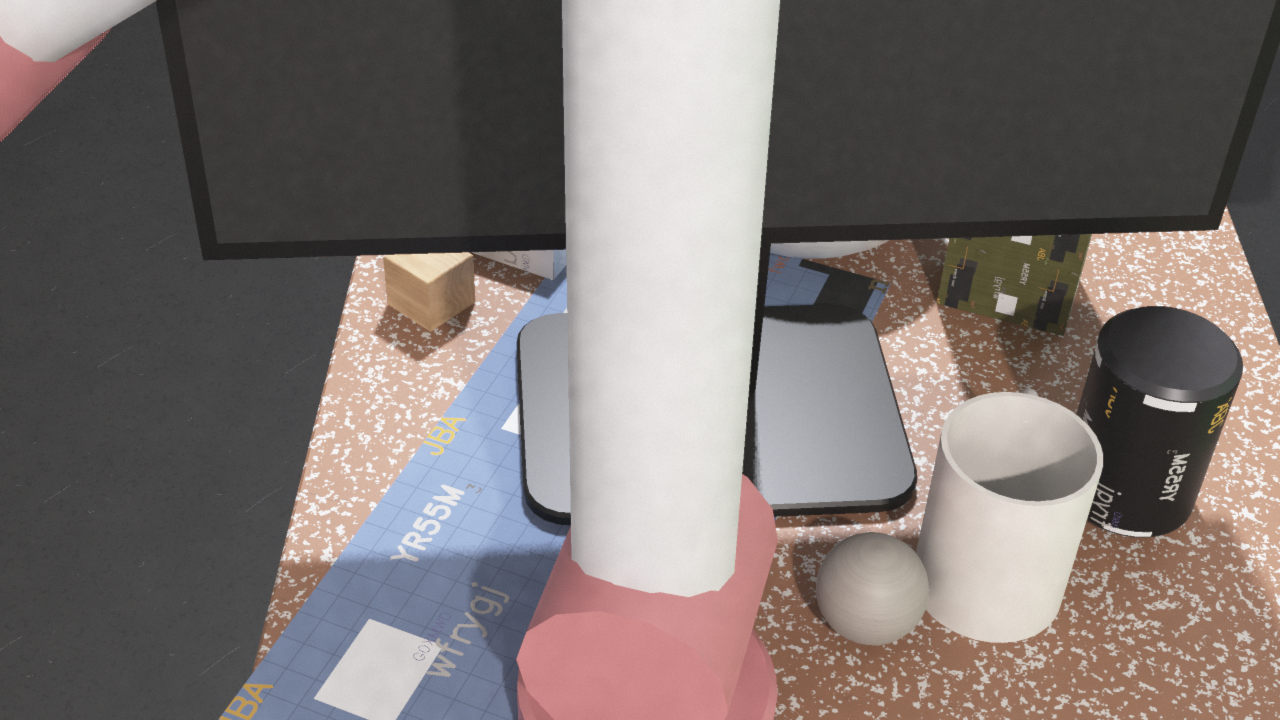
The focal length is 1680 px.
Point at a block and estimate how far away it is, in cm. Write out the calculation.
Pixel: (430, 286)
Endpoints: (386, 293), (474, 291)
Size in the image = sqrt((474 - 386)**2 + (293 - 291)**2) = 88 px
Physical size ~ 5.4 cm
Depth = focal length * physical size / size in the image = 1680 * 5.4 / 88 = 103.1 cm
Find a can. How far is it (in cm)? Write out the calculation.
Pixel: (1156, 415)
Endpoints: (1111, 532), (1185, 310)
Size in the image = sqrt((1185 - 1111)**2 + (532 - 310)**2) = 234 px
Physical size ~ 12.6 cm
Depth = focal length * physical size / size in the image = 1680 * 12.6 / 234 = 90.5 cm
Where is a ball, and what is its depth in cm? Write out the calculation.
Pixel: (872, 588)
Endpoints: (816, 588), (928, 588)
Size in the image = 928 - 816 = 112 px
Physical size ~ 5.5 cm
Depth = focal length * physical size / size in the image = 1680 * 5.5 / 112 = 82.5 cm
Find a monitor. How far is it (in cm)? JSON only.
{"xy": [844, 163], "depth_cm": 86.5}
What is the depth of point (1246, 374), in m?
1.023
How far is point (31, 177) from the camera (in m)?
2.617
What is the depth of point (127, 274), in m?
2.449
